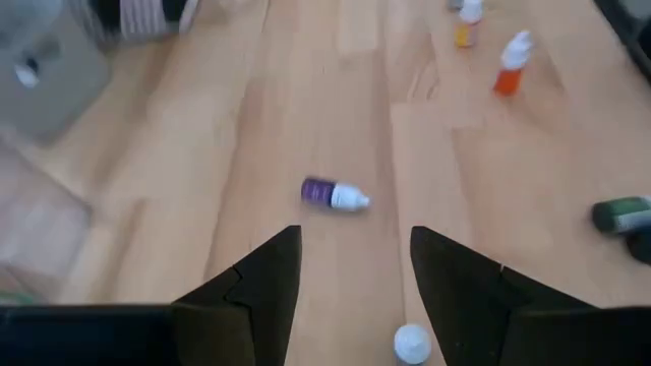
* **the orange bottle at (516,54) lateral position vs fingertips (m):** right by 0.131
* **in-hand camera vertical offset from the gripper axis to the orange bottle at (516,54) (m):** up by 0.065
* **TCP centering move for the white cap at (412,344) (m):** right by 0.032 and down by 0.074
* **tool tip to the orange bottle at (516,54) along axis (m):** 0.169
* **required lateral move for the green bottle at (623,214):** right
* **forward gap from fingertips along the tool axis to the white cap at (412,344) (m):** 0.030
